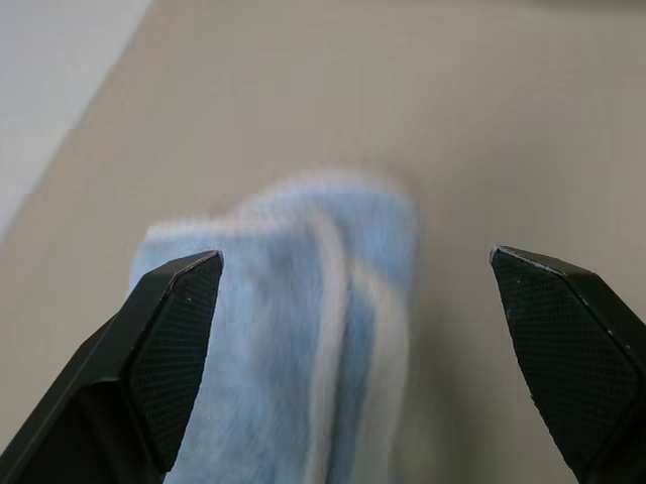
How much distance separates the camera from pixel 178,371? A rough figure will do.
Approx. 72 mm.
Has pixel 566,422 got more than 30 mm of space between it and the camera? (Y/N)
Y.
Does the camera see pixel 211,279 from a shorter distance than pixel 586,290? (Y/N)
N.
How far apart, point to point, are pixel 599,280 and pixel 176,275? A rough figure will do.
Approx. 78 mm.
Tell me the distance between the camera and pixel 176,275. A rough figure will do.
Approx. 75 mm.
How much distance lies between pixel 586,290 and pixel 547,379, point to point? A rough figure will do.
Approx. 21 mm.
